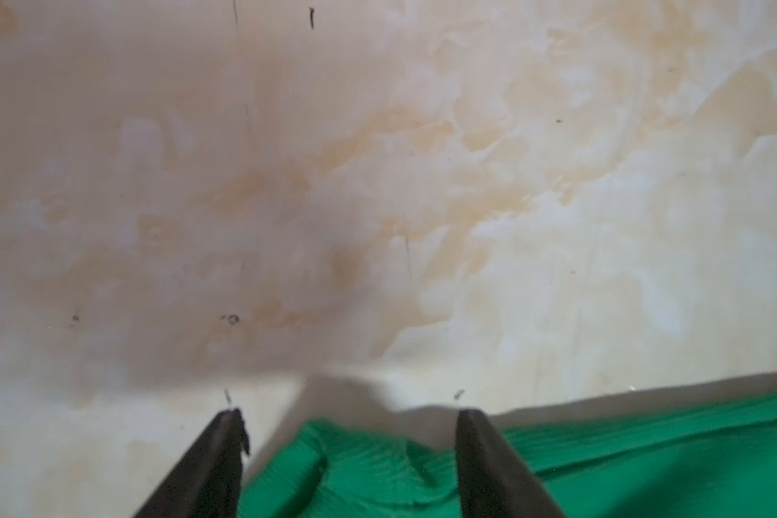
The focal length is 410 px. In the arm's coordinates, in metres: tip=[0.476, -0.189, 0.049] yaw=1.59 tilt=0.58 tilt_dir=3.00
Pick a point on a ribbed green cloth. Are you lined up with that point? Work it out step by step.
Ribbed green cloth: pixel (774, 480)
Spot straight below the gripper: (333, 386)
Offset right in the image ≈ 0.150 m
Offset up in the image ≈ -0.032 m
Image right, in the arm's axes = (cos(yaw), sin(yaw)) = (cos(1.59), sin(1.59)) = (-0.019, 1.000)
Image up, in the arm's axes = (-sin(yaw), cos(yaw)) = (-1.000, -0.019)
Move = offset right × image right + offset up × image up = 0.150 × (-0.019, 1.000) + (-0.032) × (-1.000, -0.019) = (0.029, 0.151) m
New position = tip + move = (0.476, -0.189) + (0.029, 0.151) = (0.505, -0.038) m
Length of the move = √(0.029² + 0.151²) = 0.154 m
Lined up (within 0.02 m)? 0.154 ≥ 0.02, so no
